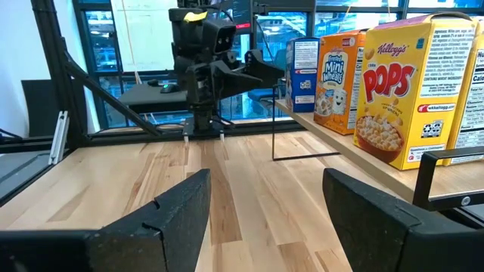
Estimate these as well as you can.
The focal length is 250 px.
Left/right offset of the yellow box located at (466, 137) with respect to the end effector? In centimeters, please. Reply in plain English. Looks like 16.7 centimetres right.
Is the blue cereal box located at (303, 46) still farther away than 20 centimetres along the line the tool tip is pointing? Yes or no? Yes
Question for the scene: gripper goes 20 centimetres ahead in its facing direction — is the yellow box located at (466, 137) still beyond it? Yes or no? No
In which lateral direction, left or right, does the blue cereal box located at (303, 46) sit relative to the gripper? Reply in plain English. right
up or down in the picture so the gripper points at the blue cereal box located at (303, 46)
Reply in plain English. Shift up, then it points at the blue cereal box located at (303, 46).
